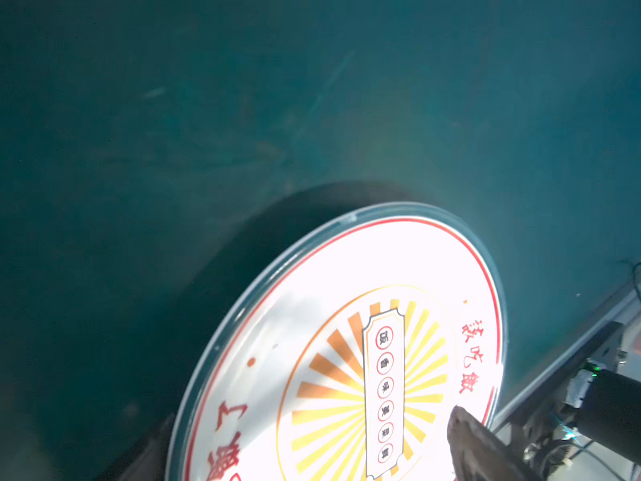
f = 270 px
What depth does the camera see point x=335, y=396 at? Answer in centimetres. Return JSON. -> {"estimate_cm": 11.6}
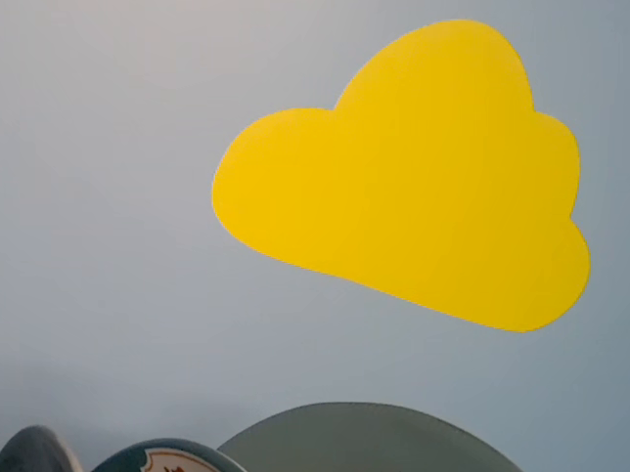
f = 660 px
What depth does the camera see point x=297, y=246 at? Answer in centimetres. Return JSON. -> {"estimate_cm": 34.8}
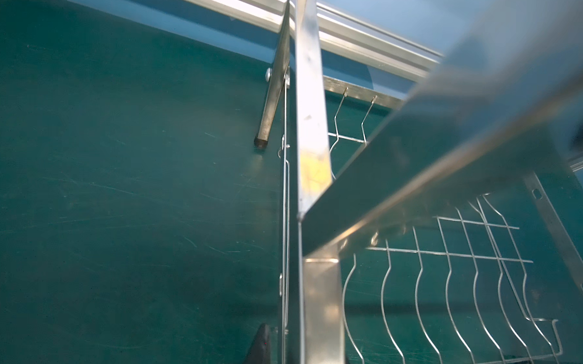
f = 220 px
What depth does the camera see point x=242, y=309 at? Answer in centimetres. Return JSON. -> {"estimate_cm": 17.5}
